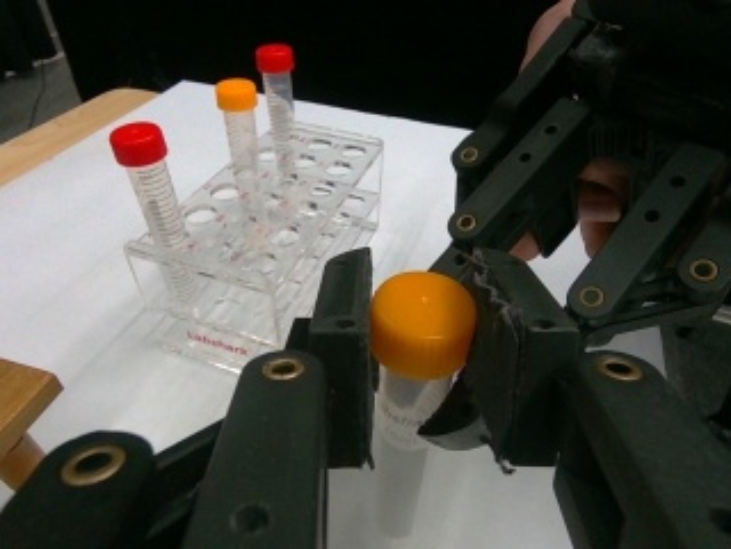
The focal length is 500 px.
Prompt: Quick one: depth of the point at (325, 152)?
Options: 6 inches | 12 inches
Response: 12 inches

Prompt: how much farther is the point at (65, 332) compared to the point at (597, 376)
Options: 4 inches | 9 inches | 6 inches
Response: 9 inches

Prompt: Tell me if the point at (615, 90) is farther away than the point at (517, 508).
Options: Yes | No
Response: No

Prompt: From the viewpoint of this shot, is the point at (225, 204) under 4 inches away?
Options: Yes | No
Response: No

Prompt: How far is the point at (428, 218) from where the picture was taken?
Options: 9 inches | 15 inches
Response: 15 inches

